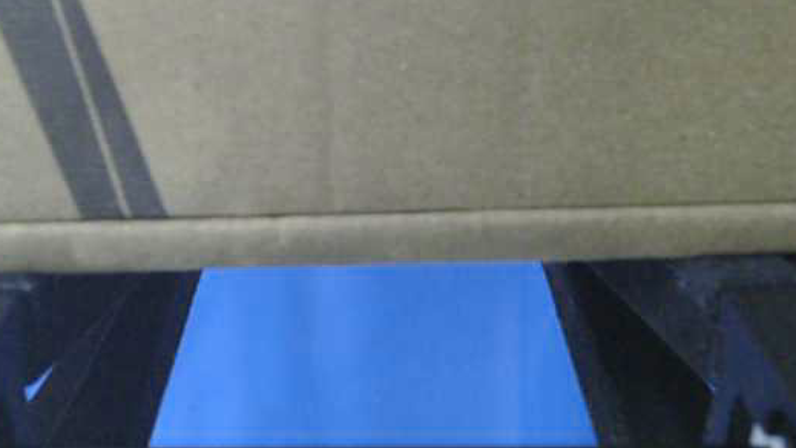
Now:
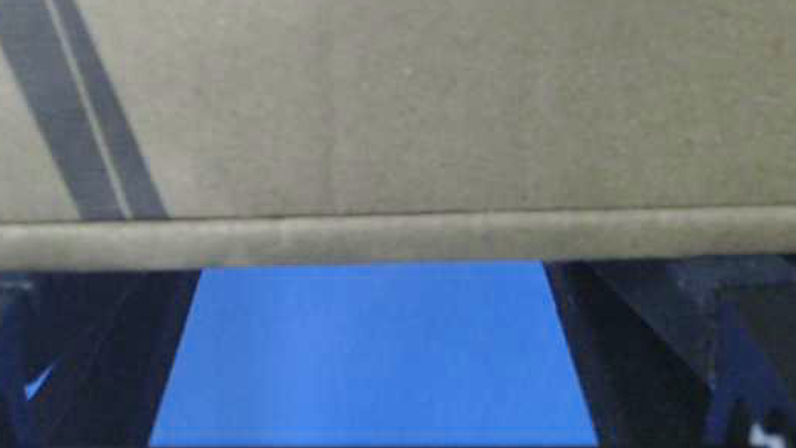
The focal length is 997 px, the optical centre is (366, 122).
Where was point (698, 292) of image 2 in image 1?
on the gripper
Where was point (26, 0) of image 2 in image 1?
moved
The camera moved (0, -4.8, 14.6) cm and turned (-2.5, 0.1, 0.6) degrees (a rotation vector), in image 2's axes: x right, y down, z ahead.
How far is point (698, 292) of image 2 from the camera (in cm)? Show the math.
Match in image 1: it moves with the camera, so can't triangulate
Depth by eye ≈ 8.9 cm
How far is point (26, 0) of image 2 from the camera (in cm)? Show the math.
Match in image 1: it moved, so can't triangulate
Depth by eye ≈ 7.7 cm
